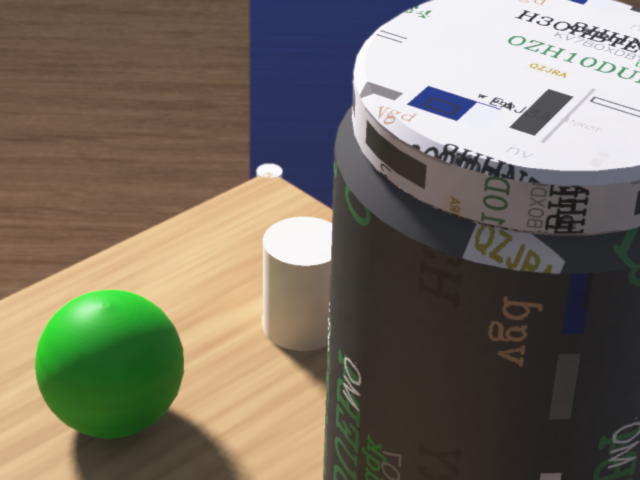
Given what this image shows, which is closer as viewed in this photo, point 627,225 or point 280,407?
point 627,225

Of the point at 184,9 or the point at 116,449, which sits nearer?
the point at 116,449

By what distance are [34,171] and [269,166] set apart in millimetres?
2692

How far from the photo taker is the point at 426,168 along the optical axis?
0.30m

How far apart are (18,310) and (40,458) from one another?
0.215 feet

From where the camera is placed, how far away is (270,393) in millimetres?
440

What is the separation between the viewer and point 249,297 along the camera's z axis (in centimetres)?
47.5

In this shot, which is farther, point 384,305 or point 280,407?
point 280,407

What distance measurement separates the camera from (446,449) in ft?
1.08

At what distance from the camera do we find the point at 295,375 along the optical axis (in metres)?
0.45

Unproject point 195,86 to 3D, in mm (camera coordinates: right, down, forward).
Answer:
(-277, -342, 3461)

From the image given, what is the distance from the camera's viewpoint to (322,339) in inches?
17.88

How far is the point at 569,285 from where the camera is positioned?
0.30m

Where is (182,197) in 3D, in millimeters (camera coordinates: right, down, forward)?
(-274, -85, 3102)

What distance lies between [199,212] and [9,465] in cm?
12.8

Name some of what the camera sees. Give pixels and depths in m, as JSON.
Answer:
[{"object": "ball", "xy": [109, 363], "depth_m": 0.398}]

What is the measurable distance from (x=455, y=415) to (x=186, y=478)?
0.11 meters

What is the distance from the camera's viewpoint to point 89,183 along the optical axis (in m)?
3.13
